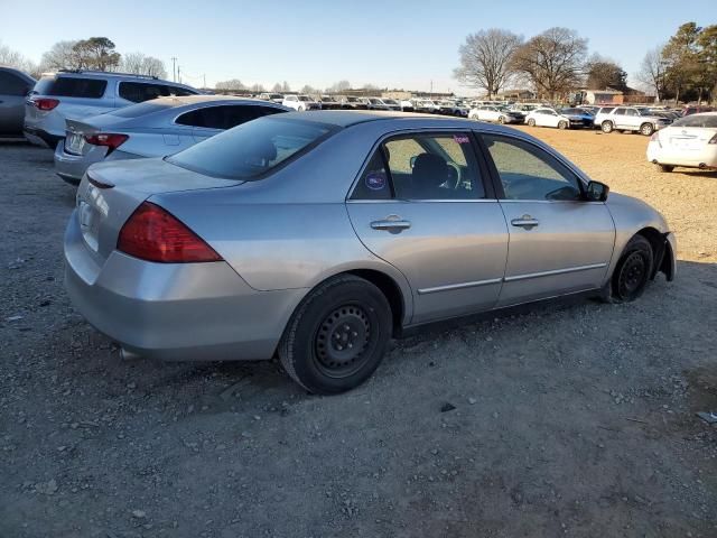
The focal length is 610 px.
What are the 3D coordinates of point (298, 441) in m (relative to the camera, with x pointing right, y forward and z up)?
(-0.30, 3.02, -0.85)

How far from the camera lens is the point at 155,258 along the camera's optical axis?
280 cm

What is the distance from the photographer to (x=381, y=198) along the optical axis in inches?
136

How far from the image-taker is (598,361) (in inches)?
161

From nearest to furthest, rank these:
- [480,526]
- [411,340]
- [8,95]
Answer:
[480,526]
[411,340]
[8,95]

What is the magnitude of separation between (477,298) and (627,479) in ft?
4.72

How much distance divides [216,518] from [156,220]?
1.34 metres

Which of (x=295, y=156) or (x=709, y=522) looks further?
(x=295, y=156)

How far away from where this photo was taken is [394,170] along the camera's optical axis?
3.59 metres

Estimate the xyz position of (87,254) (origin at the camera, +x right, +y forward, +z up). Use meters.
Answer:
(-1.47, 3.30, 0.08)

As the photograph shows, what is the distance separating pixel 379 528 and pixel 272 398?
112 centimetres

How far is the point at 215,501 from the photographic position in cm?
257

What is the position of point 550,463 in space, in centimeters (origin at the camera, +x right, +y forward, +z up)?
(93, 295, -94)

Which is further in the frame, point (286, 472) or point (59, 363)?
point (59, 363)

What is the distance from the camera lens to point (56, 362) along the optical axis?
11.9 feet

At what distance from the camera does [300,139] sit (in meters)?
3.54

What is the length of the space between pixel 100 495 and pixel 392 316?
6.02 ft

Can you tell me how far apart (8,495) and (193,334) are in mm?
989

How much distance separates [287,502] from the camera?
2.59 metres

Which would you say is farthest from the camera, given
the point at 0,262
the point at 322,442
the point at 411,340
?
the point at 0,262

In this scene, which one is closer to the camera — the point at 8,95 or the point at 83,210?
the point at 83,210

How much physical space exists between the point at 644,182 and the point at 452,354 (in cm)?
1111

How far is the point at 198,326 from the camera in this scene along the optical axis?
9.52ft
